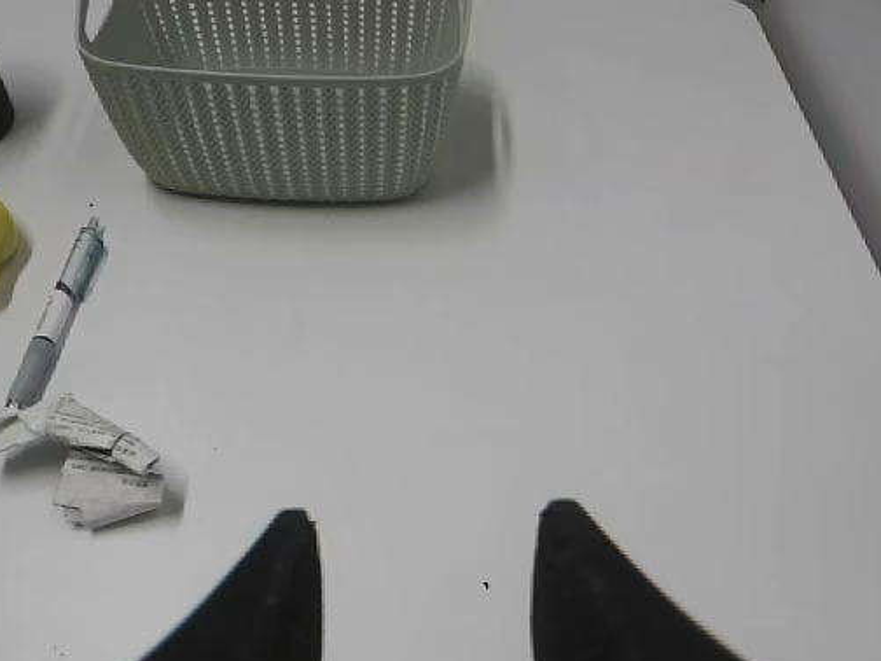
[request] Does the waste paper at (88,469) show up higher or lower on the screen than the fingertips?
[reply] Higher
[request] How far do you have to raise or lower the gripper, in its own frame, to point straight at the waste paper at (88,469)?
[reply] Down: 0.113 m
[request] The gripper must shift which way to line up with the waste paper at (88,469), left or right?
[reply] Left
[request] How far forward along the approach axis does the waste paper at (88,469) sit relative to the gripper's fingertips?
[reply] 0.228 m
